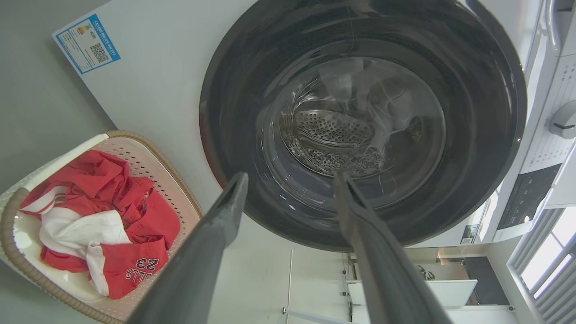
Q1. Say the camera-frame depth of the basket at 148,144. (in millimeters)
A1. 381mm

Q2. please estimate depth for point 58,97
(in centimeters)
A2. 37.4cm

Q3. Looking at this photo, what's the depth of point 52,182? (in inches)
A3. 12.1in

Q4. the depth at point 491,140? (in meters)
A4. 0.277m

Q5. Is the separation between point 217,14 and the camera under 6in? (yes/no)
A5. no

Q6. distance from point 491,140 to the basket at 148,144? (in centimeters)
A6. 52.1cm

